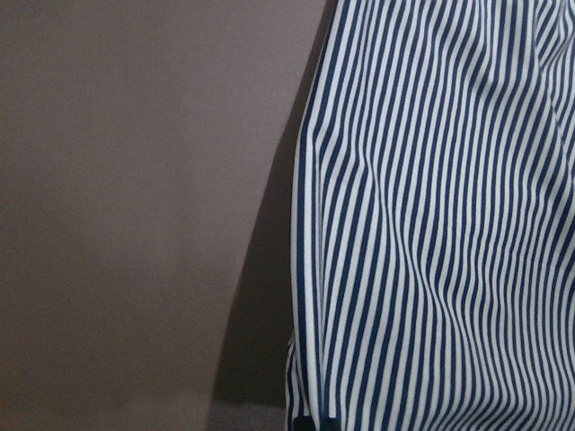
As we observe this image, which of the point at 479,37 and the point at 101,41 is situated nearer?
the point at 101,41

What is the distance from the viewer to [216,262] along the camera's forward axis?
0.183 m

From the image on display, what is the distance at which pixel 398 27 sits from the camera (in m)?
0.230

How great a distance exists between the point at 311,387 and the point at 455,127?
0.545ft

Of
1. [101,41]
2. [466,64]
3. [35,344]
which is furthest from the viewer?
[466,64]

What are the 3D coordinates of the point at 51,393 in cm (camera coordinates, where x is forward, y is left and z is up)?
(15.5, 8.8, -6.6)

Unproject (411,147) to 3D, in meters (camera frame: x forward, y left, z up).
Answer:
(0.225, -0.066, 0.038)

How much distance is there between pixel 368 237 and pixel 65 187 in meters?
0.134

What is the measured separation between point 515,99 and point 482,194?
6.3cm

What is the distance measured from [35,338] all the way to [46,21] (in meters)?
0.126

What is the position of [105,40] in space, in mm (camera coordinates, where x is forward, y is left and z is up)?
(177, 77, 75)

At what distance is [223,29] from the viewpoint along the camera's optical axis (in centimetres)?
19.6

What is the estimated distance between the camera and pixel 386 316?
7.79 inches

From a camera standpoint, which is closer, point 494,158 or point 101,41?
point 101,41

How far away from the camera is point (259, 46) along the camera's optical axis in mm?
202

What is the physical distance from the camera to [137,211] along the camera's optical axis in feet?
0.570

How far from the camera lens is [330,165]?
0.202m

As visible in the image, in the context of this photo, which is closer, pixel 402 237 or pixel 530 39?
pixel 402 237

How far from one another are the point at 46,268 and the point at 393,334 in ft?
0.497

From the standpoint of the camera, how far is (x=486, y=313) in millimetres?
227

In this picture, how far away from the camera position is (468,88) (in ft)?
0.798

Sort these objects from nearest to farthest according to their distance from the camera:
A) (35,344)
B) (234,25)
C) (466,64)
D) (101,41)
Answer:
(35,344) → (101,41) → (234,25) → (466,64)

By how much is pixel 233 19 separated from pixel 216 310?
136mm
